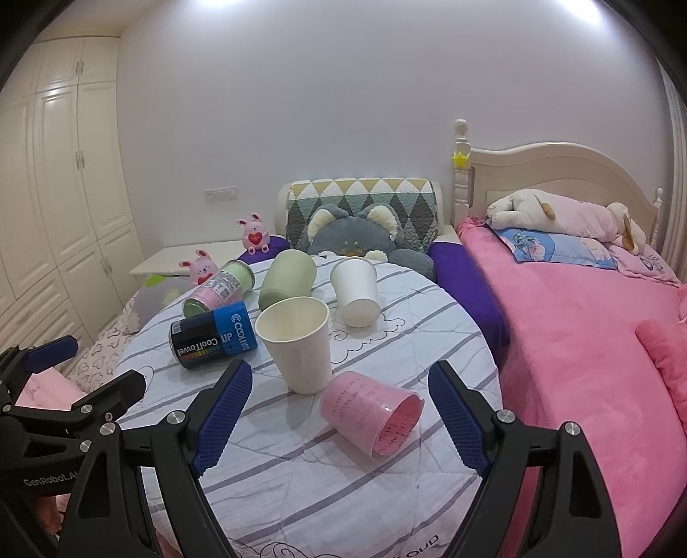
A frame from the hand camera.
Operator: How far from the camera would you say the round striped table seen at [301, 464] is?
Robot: 19.7cm
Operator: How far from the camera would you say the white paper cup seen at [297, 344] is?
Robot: 22.1cm
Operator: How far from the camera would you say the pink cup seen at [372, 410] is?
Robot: 18.4cm
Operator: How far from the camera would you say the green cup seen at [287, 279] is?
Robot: 37.7cm
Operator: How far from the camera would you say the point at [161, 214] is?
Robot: 149.9cm
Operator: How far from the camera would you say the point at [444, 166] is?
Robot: 107.3cm
